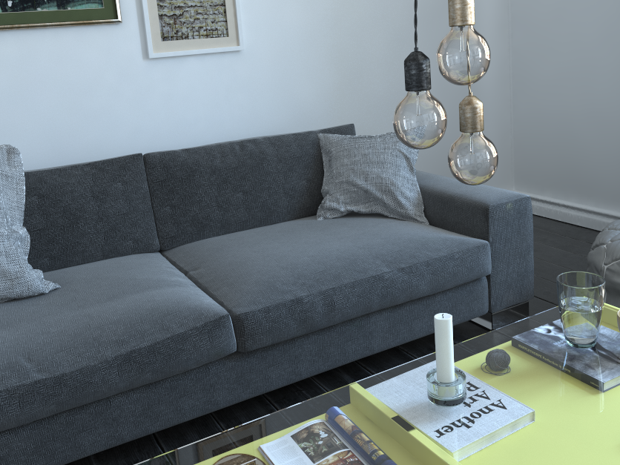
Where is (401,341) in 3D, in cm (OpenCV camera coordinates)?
(30, 36, 220)

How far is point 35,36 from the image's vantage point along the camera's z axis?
2.51 m

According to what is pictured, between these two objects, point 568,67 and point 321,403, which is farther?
point 321,403

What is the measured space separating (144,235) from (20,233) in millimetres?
475

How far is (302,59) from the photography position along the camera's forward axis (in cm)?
306

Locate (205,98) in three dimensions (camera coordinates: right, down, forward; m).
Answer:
(-0.47, -0.60, 2.88)

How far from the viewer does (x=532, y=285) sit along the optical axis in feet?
8.02

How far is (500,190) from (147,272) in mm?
1289

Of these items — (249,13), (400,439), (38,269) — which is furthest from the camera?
(400,439)

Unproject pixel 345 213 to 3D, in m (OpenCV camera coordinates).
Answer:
(0.15, -0.08, 2.64)

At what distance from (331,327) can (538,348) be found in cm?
1002

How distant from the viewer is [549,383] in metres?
10.9

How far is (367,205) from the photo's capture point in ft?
8.58

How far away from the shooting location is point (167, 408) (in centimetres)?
184

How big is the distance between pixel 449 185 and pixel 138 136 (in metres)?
1.32

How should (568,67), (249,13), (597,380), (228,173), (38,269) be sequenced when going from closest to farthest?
(38,269) < (228,173) < (249,13) < (568,67) < (597,380)

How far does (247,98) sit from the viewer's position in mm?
2974

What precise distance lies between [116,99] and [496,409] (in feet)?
32.2

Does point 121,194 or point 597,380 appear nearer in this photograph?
point 121,194

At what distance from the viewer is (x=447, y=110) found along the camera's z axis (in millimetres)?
3540

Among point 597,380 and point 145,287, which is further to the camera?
point 597,380

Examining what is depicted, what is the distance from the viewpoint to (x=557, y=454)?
1034 centimetres

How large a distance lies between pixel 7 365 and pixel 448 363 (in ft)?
3.58
